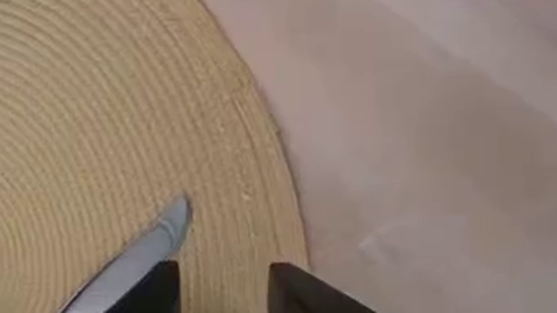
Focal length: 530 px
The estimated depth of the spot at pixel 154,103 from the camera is 21.7 centimetres.
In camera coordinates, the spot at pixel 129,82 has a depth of 22.1 centimetres.
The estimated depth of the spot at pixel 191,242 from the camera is 21.5 centimetres.
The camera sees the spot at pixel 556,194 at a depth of 17.4 centimetres.
